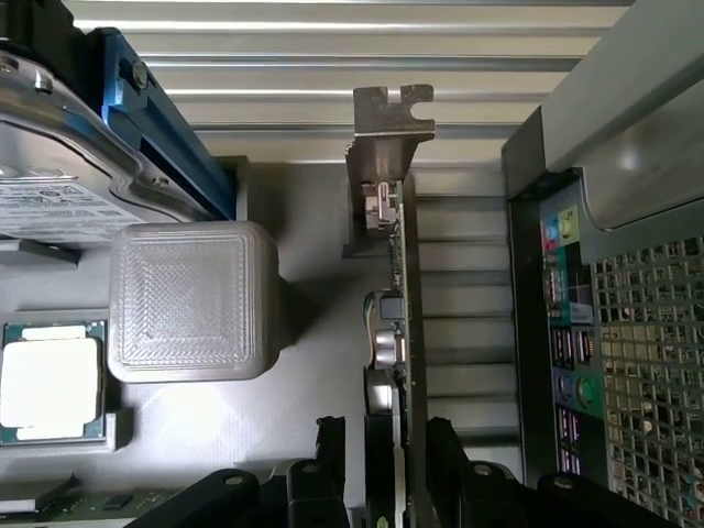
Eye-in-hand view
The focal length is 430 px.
The distance between the lens and the spot at (297, 189) is 226 mm.
The distance between the lens and the spot at (240, 358) is 74 mm.
The estimated depth of the gpu at (403, 275) from the camera is 144 mm.
